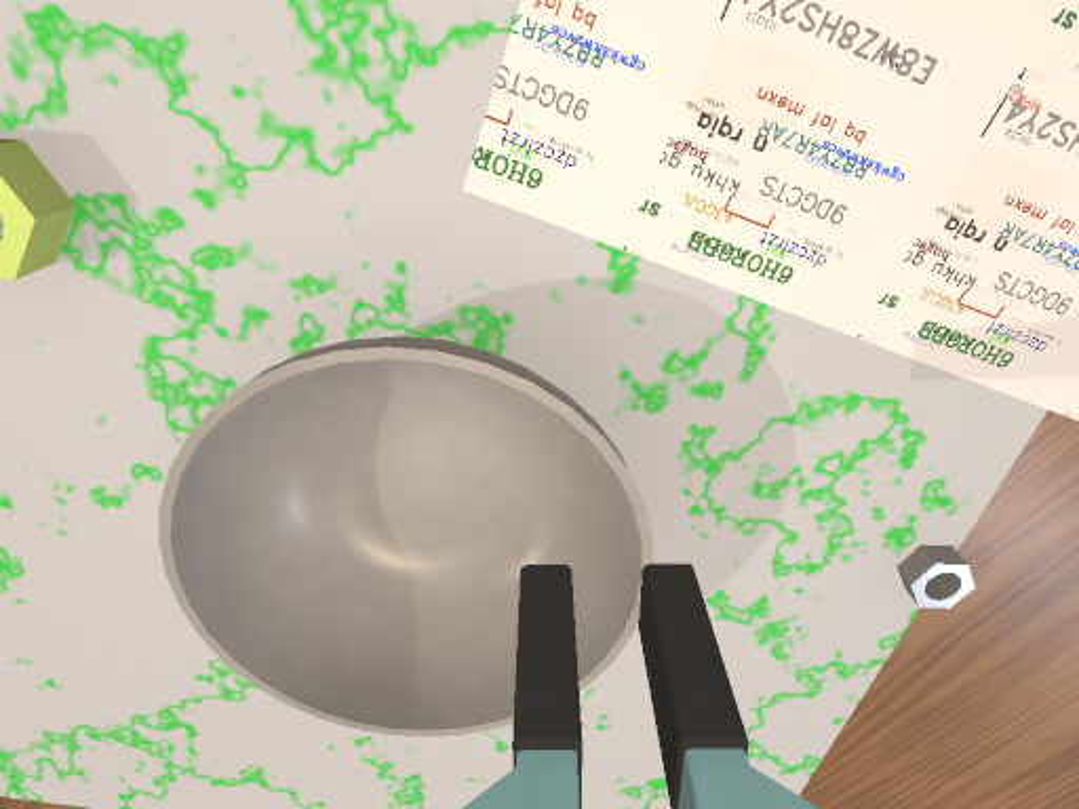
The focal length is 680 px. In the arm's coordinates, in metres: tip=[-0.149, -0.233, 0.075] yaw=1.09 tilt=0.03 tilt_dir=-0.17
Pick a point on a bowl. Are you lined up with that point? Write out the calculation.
Bowl: pixel (399, 531)
Where the gripper would land: (582, 423)
Error right in the image ≈ -0.058 m
Error up in the image ≈ -0.057 m
Image right, in the arm's axes = (cos(yaw), sin(yaw)) = (cos(1.09), sin(1.09)) = (0.462, 0.887)
Image up, in the arm's axes = (-sin(yaw), cos(yaw)) = (-0.887, 0.462)
Move = error right × image right + error up × image up = -0.058 × (0.462, 0.887) + (-0.057) × (-0.887, 0.462) = (0.024, -0.078) m
Goal = tip + move = (-0.149, -0.233) + (0.024, -0.078) = (-0.125, -0.311) m
Distance to move = √(0.024² + (-0.078)²) = 0.082 m
Lined up (within 0.02 m)? 0.082 ≥ 0.02, so no
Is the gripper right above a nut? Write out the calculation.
Nut: pixel (940, 586)
Where the gripper would land: (582, 423)
Error right in the image ≈ 0.128 m
Error up in the image ≈ -0.084 m
Image right, in the arm's axes = (cos(yaw), sin(yaw)) = (cos(1.09), sin(1.09)) = (0.462, 0.887)
Image up, in the arm's axes = (-sin(yaw), cos(yaw)) = (-0.887, 0.462)
Move = error right × image right + error up × image up = 0.128 × (0.462, 0.887) + (-0.084) × (-0.887, 0.462) = (0.134, 0.075) m
Goal = tip + move = (-0.149, -0.233) + (0.134, 0.075) = (-0.015, -0.158) m
Distance to move = √(0.134² + 0.075²) = 0.154 m
Lined up (within 0.02 m)? 0.154 ≥ 0.02, so no
